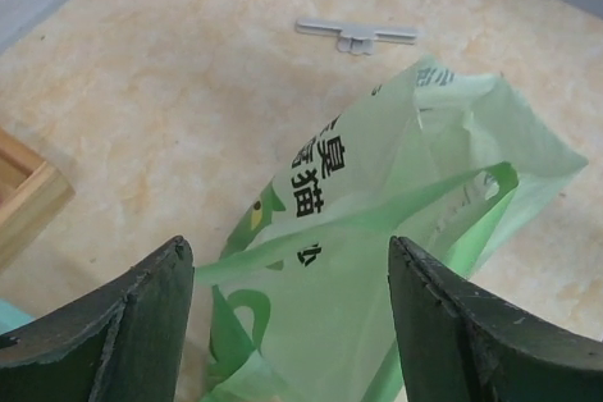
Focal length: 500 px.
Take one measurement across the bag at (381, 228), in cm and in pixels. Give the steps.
Actual span ~ 30.4 cm
Edges: (245, 401), (500, 79)
Span in the image = sqrt((500 - 245)**2 + (401 - 79)**2) = 411 px
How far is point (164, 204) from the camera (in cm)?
50.4
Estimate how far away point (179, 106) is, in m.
0.557
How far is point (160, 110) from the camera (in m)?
0.554
